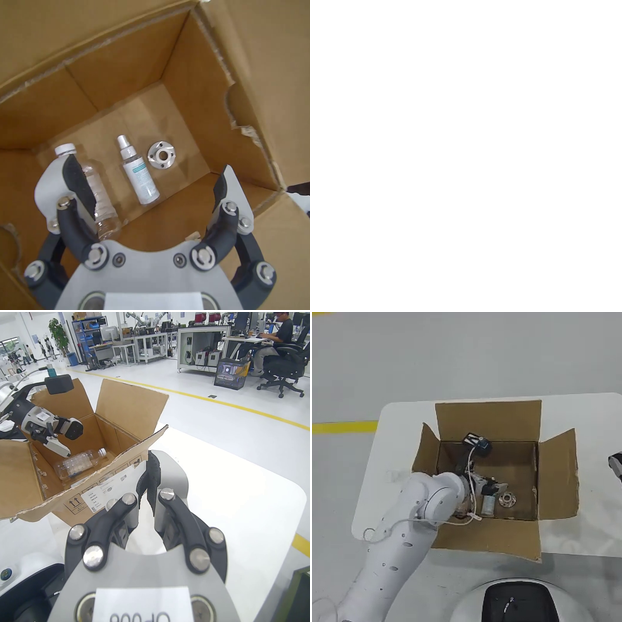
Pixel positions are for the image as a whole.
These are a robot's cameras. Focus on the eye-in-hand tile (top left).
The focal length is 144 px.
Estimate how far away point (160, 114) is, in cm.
29.3
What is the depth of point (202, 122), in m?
0.240
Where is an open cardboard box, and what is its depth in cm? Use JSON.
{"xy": [114, 75], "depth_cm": 18.5}
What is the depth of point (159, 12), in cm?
12.9
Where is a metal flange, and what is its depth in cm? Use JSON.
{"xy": [161, 154], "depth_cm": 28.8}
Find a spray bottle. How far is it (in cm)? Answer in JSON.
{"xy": [139, 175], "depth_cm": 25.0}
